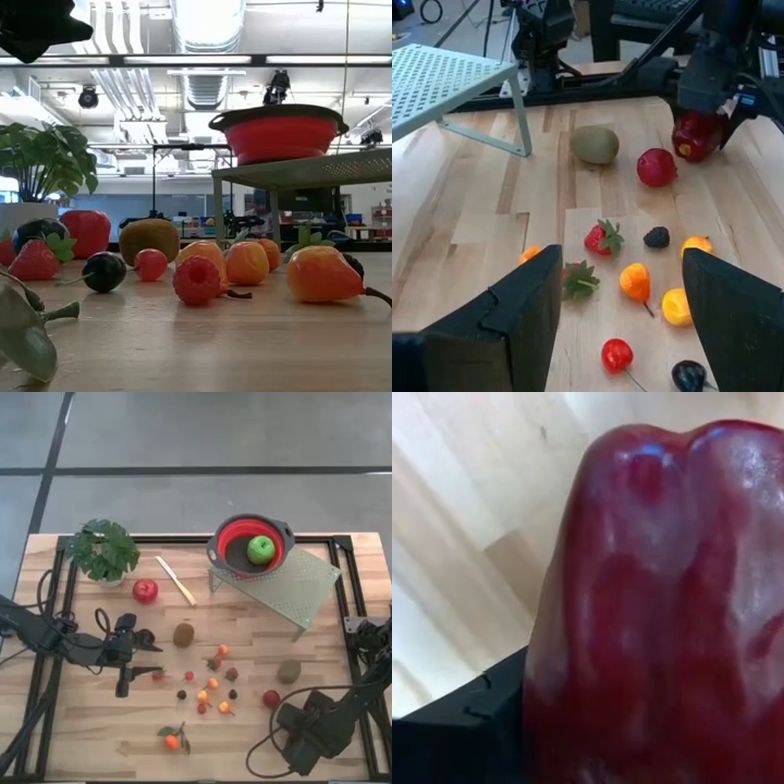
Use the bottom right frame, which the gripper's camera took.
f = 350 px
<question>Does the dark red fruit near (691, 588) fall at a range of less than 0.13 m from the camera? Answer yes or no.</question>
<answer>Yes</answer>
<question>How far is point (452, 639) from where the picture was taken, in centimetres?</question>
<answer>12.0 cm</answer>
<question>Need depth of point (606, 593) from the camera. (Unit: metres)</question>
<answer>0.066 m</answer>
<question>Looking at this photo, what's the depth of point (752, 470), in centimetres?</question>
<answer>6.2 cm</answer>
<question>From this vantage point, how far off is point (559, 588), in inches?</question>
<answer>2.8 in</answer>
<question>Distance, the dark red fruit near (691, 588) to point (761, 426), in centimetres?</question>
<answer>3.5 cm</answer>
